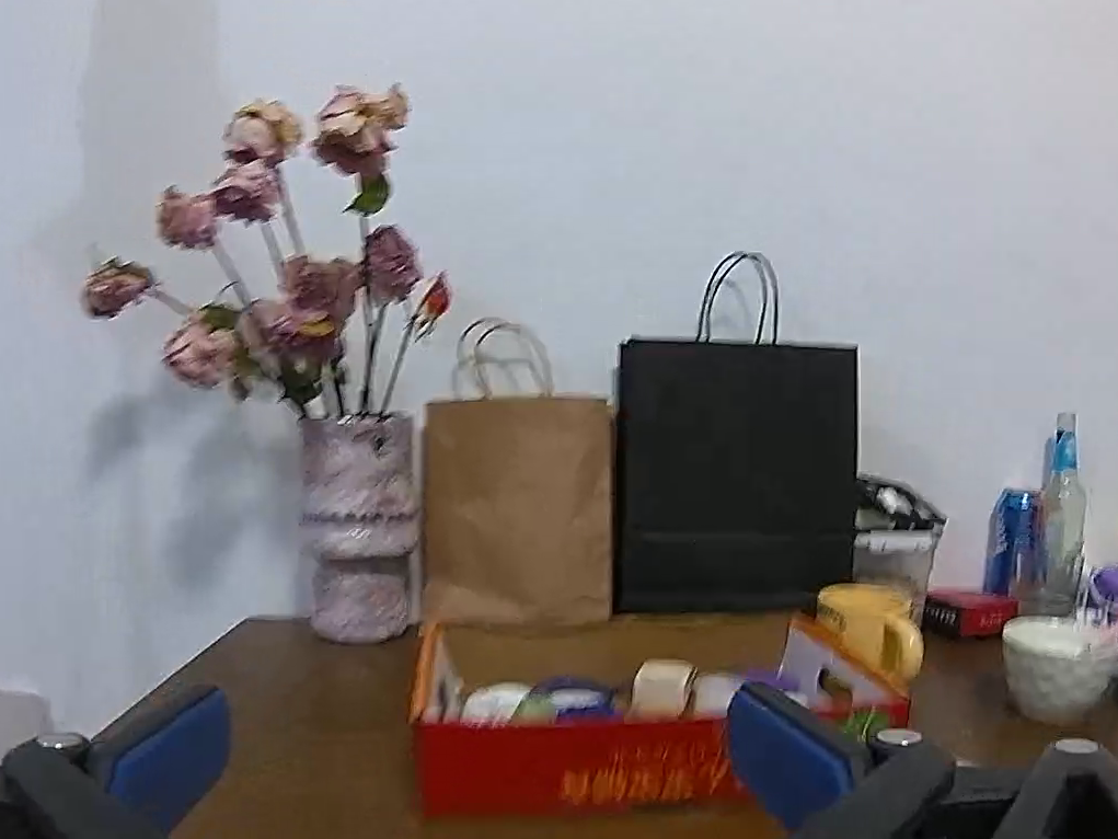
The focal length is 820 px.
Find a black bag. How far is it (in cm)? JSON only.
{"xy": [737, 439], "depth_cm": 81.3}
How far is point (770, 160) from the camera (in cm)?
88.2
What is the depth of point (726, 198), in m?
0.89
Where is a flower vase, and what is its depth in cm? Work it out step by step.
Position in the image: (360, 494)
Edges: (304, 531), (417, 527)
Span in pixels = √((417 - 304)² + (531 - 527)²) = 113 px
Actual span ≈ 12.1 cm
Distance from the camera = focal length · actual span / span in pixels = 820 · 12.1 / 113 = 87.8 cm
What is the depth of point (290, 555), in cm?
98.2
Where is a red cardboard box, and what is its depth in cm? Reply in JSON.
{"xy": [609, 766], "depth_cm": 47.7}
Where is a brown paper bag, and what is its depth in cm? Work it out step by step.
Position in the image: (518, 474)
Edges: (424, 477), (611, 477)
Span in pixels = 611 - 424 = 187 px
Actual span ≈ 20.9 cm
Distance from the camera = focal length · actual span / span in pixels = 820 · 20.9 / 187 = 91.6 cm
